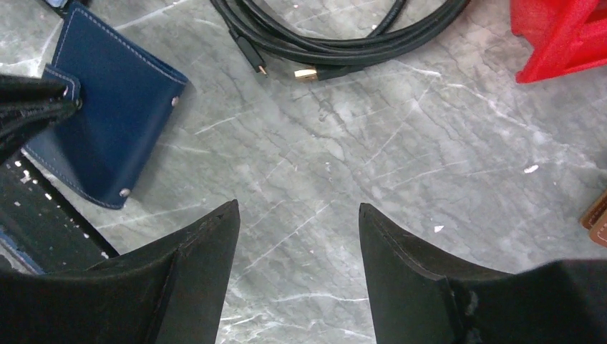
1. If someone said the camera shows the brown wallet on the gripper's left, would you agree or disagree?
disagree
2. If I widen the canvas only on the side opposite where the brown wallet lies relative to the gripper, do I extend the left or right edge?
left
